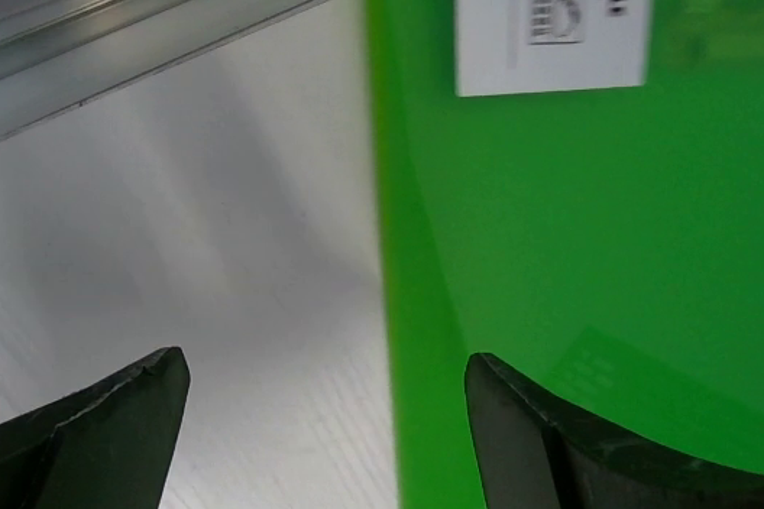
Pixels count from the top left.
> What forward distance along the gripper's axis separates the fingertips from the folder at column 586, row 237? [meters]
0.067 meters
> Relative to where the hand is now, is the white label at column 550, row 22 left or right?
right
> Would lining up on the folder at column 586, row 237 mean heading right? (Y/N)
Y
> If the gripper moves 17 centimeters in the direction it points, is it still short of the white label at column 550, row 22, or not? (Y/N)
N
